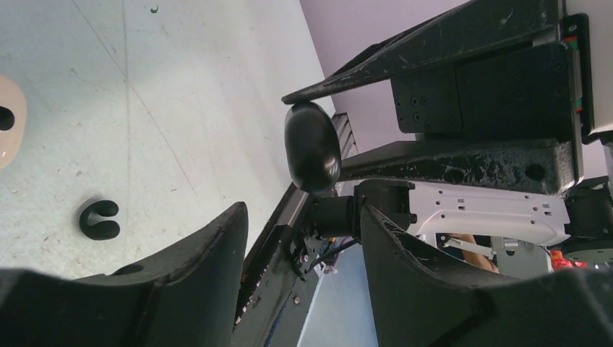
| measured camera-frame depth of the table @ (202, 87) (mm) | 317 |
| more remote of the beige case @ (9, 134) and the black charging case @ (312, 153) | beige case |
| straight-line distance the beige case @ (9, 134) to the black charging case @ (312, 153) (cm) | 16 |
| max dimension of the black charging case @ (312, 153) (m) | 0.05 |
